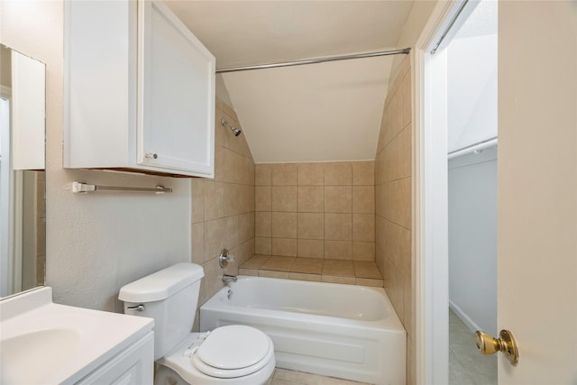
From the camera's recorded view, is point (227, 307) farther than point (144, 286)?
Yes

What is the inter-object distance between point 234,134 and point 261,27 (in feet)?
3.10

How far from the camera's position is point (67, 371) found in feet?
1.68

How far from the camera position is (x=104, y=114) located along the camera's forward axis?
2.77 ft

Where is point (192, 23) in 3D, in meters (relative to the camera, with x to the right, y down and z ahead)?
(-0.62, -1.08, 1.43)

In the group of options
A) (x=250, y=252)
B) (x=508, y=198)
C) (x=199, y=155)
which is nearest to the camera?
(x=508, y=198)

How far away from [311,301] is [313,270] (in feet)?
0.96

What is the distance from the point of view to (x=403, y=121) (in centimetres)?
141

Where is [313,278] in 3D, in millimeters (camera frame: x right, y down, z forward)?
(241, 833, 2162)

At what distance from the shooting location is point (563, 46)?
354 mm

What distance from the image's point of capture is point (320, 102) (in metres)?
2.08

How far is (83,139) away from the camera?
86 centimetres

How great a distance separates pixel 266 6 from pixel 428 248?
1596 mm

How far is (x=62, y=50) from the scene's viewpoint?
2.84 ft

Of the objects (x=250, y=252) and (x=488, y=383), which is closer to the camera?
(x=488, y=383)

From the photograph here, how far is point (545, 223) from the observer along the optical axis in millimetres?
387

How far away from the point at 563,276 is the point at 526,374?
23 centimetres

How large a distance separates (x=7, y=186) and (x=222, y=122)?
136 centimetres

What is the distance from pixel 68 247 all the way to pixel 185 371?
756 mm

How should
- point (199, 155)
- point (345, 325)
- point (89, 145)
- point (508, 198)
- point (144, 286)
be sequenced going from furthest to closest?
point (345, 325), point (199, 155), point (144, 286), point (89, 145), point (508, 198)

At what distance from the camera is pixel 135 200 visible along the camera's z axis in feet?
3.78

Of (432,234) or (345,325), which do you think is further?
(345,325)

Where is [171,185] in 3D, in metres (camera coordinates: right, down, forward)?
(-0.74, -0.05, 1.40)
